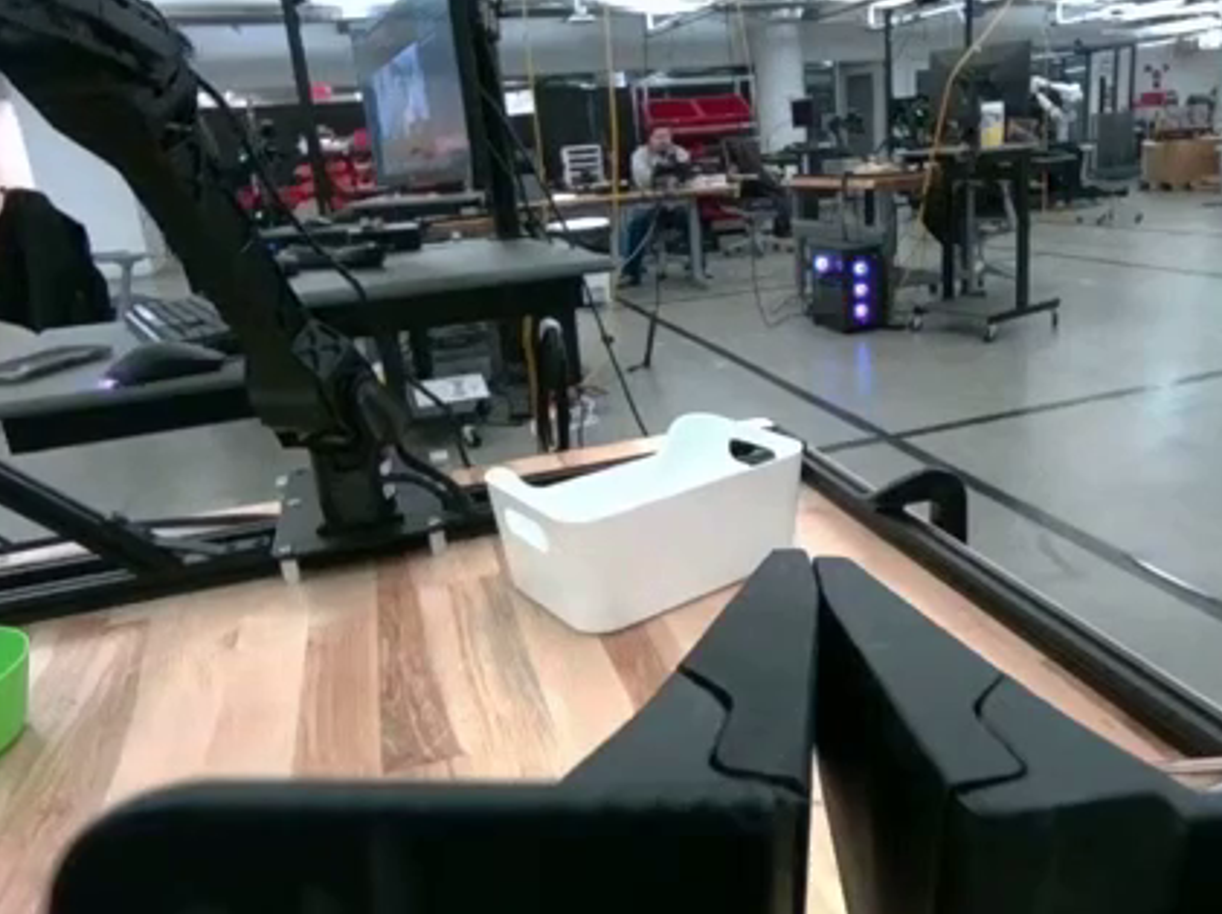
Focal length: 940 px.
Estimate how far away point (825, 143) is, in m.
5.540
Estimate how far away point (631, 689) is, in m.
0.531
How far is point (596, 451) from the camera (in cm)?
93.5
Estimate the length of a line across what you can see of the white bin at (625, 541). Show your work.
Actual span ≈ 20.6 cm
Edges: (509, 561), (800, 481)
Span in the image = √((800 − 509)² + (561 − 481)²) = 302 px
